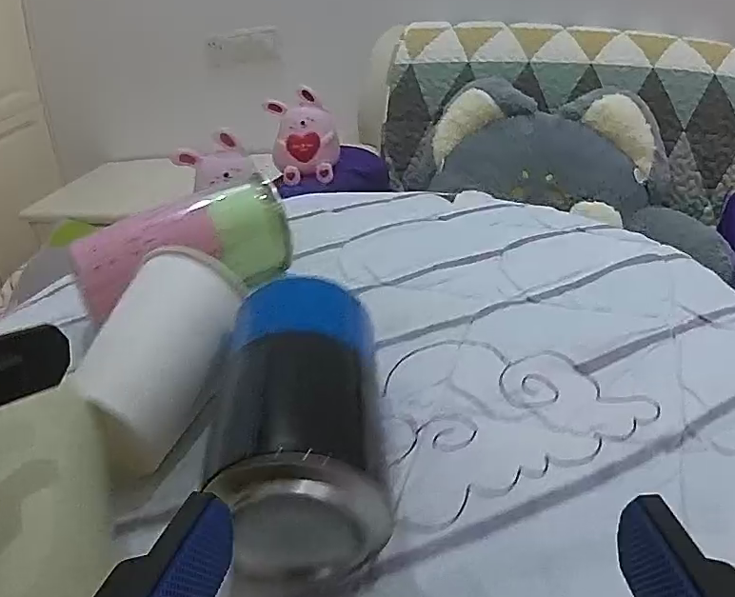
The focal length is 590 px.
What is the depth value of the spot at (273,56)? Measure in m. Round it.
1.35

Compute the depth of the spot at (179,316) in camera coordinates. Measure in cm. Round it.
25

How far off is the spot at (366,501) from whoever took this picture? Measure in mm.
166

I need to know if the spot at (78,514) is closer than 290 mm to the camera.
yep

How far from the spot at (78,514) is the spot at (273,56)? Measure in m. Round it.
1.37

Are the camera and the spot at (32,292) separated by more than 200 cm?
nope

